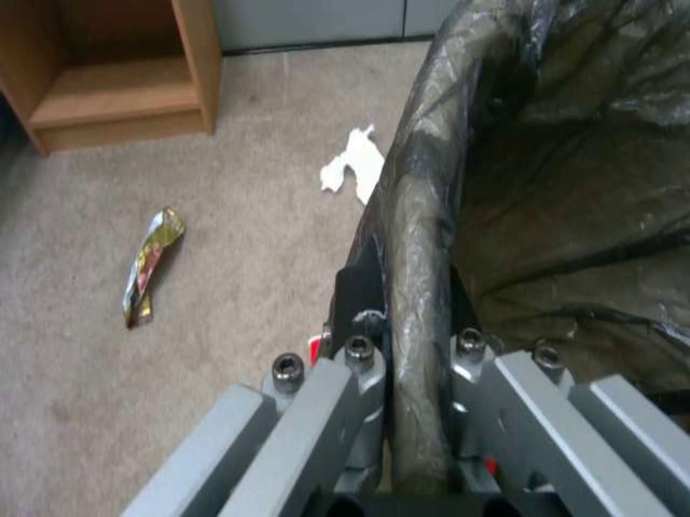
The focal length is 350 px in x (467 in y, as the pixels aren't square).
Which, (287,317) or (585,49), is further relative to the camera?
(287,317)

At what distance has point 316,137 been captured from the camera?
0.831 metres

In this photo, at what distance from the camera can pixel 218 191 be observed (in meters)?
0.745

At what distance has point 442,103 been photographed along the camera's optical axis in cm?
12.4

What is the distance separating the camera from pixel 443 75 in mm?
126

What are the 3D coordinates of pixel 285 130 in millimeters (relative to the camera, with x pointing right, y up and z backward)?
(-151, 252, -850)

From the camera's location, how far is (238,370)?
535 millimetres

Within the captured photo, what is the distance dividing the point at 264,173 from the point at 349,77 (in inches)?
14.16

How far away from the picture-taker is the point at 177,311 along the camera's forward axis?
591 millimetres

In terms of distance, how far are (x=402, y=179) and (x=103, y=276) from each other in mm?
694

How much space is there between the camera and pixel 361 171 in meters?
0.732

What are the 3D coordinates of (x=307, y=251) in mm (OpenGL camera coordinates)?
(-75, 23, -654)

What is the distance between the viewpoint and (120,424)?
0.495 metres

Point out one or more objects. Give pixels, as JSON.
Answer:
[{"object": "thin dark bag", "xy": [568, 180]}]

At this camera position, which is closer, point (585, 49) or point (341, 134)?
point (585, 49)

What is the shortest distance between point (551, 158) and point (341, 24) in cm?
96.5

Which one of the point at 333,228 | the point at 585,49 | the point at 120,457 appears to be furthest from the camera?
the point at 333,228

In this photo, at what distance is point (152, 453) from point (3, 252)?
47.4 cm
